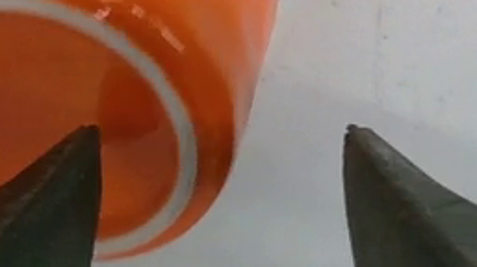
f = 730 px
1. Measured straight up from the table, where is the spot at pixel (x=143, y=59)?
86 millimeters.
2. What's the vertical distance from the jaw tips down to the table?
82 millimeters.
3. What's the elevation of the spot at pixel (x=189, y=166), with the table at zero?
86 millimeters.
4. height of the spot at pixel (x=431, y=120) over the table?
0 millimeters.
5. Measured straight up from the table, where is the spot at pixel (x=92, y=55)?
85 millimeters.
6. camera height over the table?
196 millimeters.
